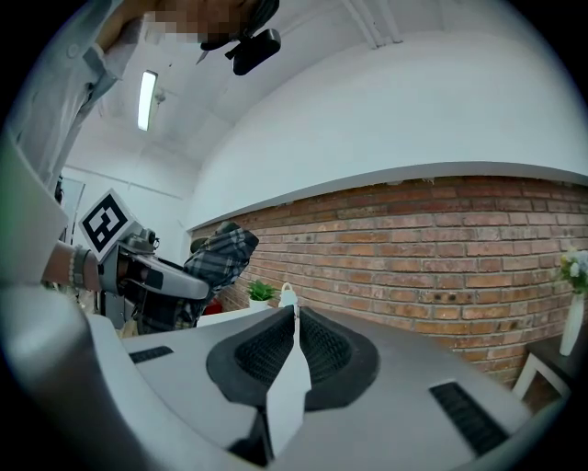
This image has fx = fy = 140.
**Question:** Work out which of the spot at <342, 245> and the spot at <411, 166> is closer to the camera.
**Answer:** the spot at <411, 166>

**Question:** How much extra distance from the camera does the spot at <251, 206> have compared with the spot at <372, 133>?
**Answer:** 52.5 cm

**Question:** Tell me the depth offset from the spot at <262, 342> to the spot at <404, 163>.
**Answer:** 34.3 cm

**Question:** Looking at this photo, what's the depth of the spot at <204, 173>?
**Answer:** 242.4 cm

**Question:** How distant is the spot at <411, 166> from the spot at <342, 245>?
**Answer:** 45.0 cm

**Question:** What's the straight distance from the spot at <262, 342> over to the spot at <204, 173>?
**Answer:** 328.5 cm

